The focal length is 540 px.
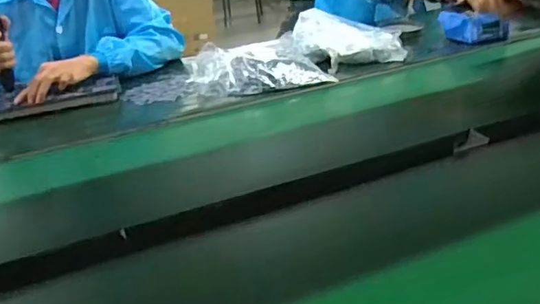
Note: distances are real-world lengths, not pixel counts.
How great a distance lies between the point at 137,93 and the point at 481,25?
0.75 meters

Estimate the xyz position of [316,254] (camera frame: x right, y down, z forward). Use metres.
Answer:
(0.096, 0.213, 1.150)

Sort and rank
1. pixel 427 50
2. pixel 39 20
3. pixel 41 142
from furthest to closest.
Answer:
pixel 427 50 > pixel 39 20 > pixel 41 142

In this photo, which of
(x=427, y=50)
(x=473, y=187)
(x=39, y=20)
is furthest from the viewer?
(x=427, y=50)

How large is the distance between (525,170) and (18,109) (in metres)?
1.13

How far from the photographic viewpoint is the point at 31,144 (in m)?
1.03

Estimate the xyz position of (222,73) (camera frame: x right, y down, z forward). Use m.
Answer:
(-0.095, -0.158, 1.068)

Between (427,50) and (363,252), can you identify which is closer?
(363,252)

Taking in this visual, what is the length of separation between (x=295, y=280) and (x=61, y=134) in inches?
21.90

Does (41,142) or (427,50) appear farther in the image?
(427,50)

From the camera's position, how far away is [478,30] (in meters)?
1.17

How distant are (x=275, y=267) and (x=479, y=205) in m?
0.54

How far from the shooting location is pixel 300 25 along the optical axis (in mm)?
1215

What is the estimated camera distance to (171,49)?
1232 mm

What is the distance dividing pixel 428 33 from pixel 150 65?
1.01 m

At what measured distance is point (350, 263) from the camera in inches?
46.39

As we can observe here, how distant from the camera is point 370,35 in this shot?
115.1cm

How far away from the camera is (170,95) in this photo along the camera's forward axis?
1.07 metres

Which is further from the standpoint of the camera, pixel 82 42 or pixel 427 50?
pixel 427 50

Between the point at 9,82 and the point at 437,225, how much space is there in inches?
37.65

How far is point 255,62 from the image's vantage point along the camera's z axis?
1071 mm

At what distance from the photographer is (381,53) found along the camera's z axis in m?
1.14

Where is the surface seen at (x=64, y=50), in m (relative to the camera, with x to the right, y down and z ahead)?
(-0.464, -0.228, 1.189)
